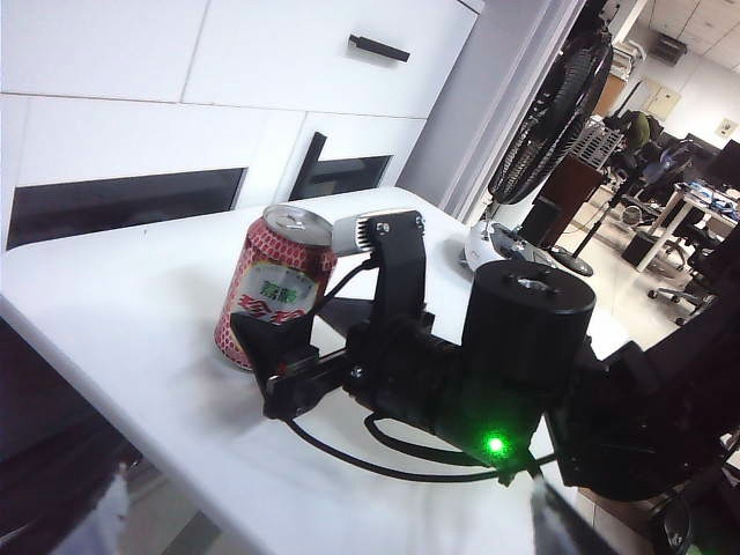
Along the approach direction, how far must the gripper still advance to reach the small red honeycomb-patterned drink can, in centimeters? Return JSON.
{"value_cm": 22.2}
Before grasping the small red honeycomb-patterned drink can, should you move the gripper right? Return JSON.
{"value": false}
